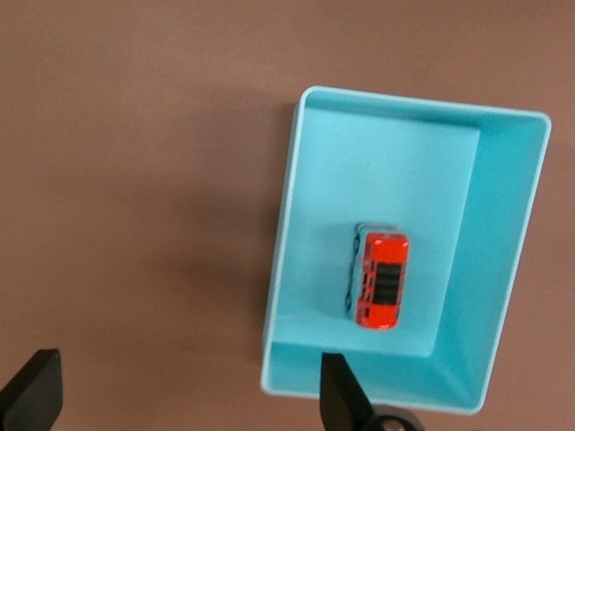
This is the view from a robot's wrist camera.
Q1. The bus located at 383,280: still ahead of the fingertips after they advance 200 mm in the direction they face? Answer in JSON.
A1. {"value": true}

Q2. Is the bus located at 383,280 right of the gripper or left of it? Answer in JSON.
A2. {"value": "right"}

